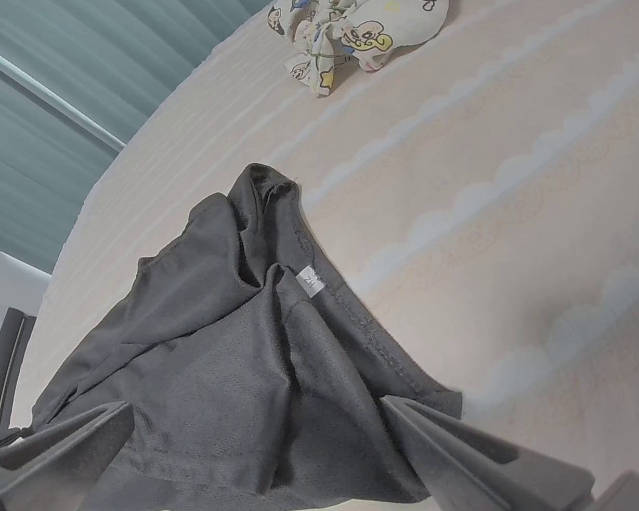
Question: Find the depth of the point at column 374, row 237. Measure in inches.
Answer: roughly 6.1 inches

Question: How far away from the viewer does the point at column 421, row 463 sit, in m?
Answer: roughly 0.070 meters

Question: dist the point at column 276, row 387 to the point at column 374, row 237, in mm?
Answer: roughly 94 millimeters

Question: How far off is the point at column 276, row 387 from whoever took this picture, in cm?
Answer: roughly 11.4 centimeters

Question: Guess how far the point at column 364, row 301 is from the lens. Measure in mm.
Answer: roughly 139 millimeters

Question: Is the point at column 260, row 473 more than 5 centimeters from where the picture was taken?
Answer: yep

